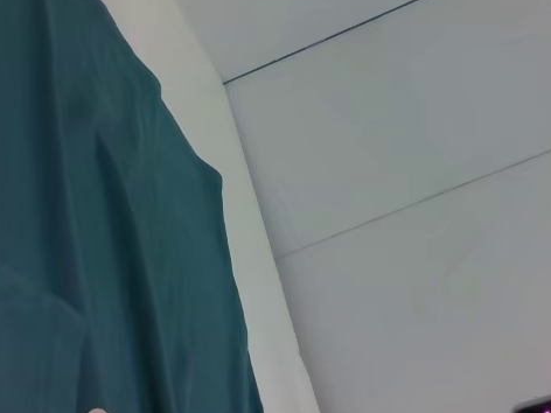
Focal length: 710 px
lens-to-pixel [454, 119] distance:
1.16m.
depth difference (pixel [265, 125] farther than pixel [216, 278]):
0.59m.
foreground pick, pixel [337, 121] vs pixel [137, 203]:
Pixel [137, 203].
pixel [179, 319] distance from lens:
0.53m.
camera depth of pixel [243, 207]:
1.03m.
